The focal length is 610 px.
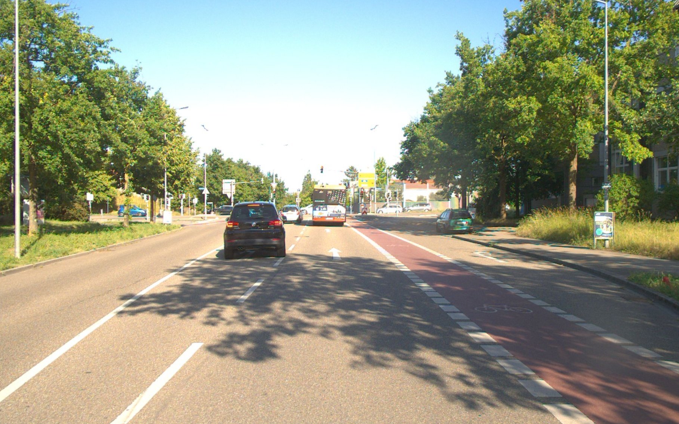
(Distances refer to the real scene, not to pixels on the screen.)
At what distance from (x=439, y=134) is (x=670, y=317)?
119 ft

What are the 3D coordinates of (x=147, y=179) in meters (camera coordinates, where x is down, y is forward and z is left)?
(-2.40, 46.89, 14.73)

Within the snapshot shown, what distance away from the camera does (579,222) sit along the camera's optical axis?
80.3ft

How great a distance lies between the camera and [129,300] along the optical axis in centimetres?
1050

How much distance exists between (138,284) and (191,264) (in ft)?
13.6

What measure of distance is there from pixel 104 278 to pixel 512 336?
395 inches

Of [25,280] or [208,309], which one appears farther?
[25,280]

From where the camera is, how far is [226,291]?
11.1 metres

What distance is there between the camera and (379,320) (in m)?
8.44

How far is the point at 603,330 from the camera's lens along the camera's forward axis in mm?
7936

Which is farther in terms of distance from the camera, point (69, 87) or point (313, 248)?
point (69, 87)

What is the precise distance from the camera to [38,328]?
8226mm

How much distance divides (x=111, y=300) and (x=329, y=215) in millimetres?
34801

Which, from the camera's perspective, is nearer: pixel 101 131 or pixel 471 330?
pixel 471 330

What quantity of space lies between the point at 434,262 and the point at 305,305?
823 centimetres

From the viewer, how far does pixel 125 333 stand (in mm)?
7612

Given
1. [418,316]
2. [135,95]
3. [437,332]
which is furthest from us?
[135,95]

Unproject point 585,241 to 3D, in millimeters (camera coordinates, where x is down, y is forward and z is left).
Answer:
(1085, 22840, -9360)

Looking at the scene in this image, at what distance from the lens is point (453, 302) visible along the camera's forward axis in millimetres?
10054

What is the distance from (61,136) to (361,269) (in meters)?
13.9

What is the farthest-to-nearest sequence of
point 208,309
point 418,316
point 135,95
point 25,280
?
point 135,95
point 25,280
point 208,309
point 418,316

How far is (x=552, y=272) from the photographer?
49.1 feet

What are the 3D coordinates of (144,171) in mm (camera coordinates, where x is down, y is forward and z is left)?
(-2813, 44366, 14220)
